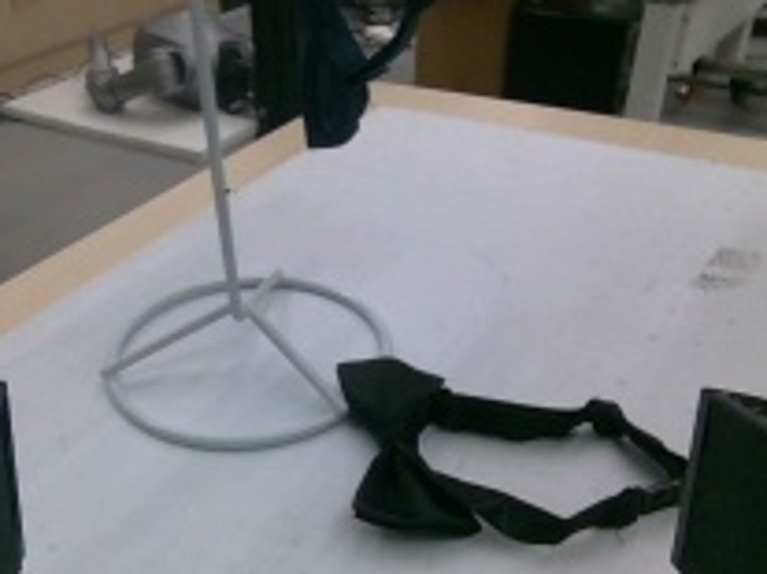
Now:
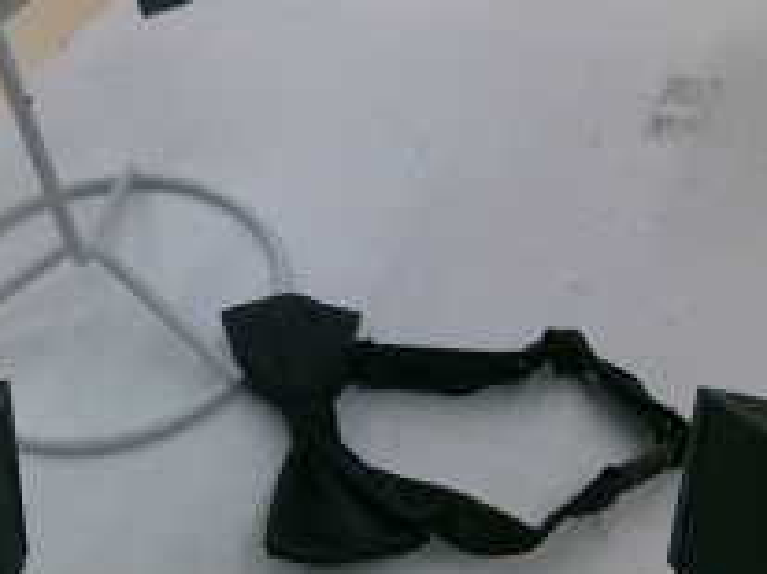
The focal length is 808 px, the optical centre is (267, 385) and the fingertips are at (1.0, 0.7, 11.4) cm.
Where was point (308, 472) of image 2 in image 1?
[391, 467]
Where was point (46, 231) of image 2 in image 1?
[214, 299]
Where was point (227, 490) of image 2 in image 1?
[328, 483]
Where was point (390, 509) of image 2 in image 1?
[451, 496]
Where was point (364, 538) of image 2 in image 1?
[430, 515]
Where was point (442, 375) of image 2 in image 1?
[504, 423]
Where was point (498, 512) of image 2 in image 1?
[535, 508]
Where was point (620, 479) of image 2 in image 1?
[636, 500]
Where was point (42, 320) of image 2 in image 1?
[199, 364]
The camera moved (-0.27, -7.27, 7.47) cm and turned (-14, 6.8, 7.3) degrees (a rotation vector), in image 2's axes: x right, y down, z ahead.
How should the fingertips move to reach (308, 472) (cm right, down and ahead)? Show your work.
Match in image 1: (391, 467)
Lens distortion: small
Corrected for the turn = (391, 467) rotated by (14, -6.8, -7.3) degrees = (291, 259)
Shift in y = 259 − 472 = -213 px
Pixels from centre = 259 − 385 = -126 px
Depth = (focal length × move down − pixels from centre × move ahead) / shift = (808 × (-7.27) − (-126) × 7.47) / (-213) = (-5874.16 − (-941.22)) / (-213) = -4932.94 / (-213) = 23.2 cm
Right of the camera = (x − centre x) × depth / focal length = (308 − 267) × 23.2 / 808 = 1.2 cm
Down from the camera = (y − centre y) × depth / focal length = (472 − 385) × 23.2 / 808 = 2.5 cm
From the fingertips = (right, down, depth) − fingertips = (1.2, 2.5, 23.2) − (1.0, 0.7, 11.4) = (0.2, 1.8, 11.8) cm
Between the fingers? no
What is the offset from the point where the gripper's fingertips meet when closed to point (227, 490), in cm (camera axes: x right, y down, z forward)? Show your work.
Match in image 1: (328, 483)
Lens distortion: small
Corrected for the turn = (328, 483) rotated by (14, -6.8, -7.3) degrees = (231, 282)
Shift in y = 282 − 490 = -208 px
Pixels from centre = 282 − 385 = -103 px
Depth = (focal length × move down − pixels from centre × move ahead) / shift = (808 × (-7.27) − (-103) × 7.47) / (-208) = (-5874.16 − (-769.41)) / (-208) = -5104.75 / (-208) = 24.5 cm
Right of the camera = (x − centre x) × depth / focal length = (227 − 267) × 24.5 / 808 = -1.2 cm
Down from the camera = (y − centre y) × depth / focal length = (490 − 385) × 24.5 / 808 = 3.2 cm
From the fingertips = (right, down, depth) − fingertips = (-1.2, 3.2, 24.5) − (1.0, 0.7, 11.4) = (-2.2, 2.5, 13.1) cm
Between the fingers? no
